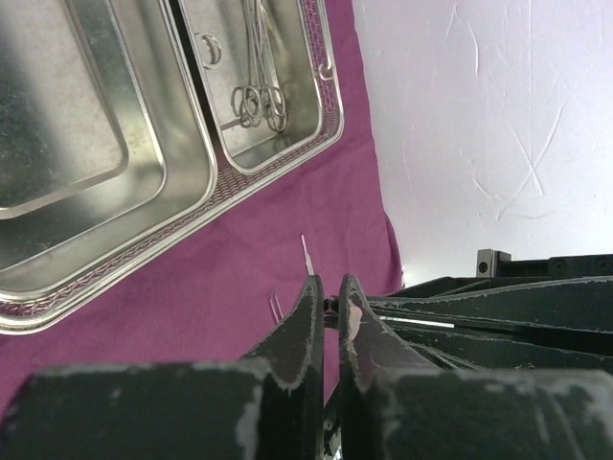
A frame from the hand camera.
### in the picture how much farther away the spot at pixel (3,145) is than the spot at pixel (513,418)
My estimate is 19.7cm.

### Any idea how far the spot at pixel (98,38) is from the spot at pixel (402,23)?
46.7cm

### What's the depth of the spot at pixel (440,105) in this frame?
Maybe 62.9cm.

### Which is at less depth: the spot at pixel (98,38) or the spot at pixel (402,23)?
The nearer one is the spot at pixel (98,38).

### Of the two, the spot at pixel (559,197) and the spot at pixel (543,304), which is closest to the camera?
It looks like the spot at pixel (543,304) is nearer.

